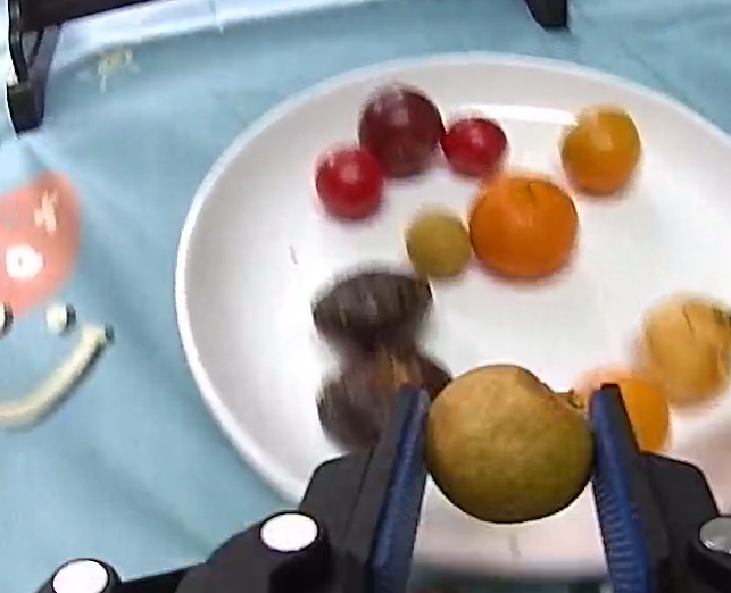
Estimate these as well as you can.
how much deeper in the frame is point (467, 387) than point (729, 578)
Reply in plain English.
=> Point (467, 387) is more remote from the camera than point (729, 578) by 4.7 centimeters.
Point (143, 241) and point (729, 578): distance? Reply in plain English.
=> Measured in 3D, the distance from point (143, 241) to point (729, 578) is 28.1 centimeters.
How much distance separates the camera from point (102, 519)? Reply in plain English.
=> The z-distance from the camera to point (102, 519) is 22.6 centimeters.
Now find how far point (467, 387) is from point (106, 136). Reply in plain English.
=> Point (106, 136) and point (467, 387) sit about 29.9 centimeters from each other.
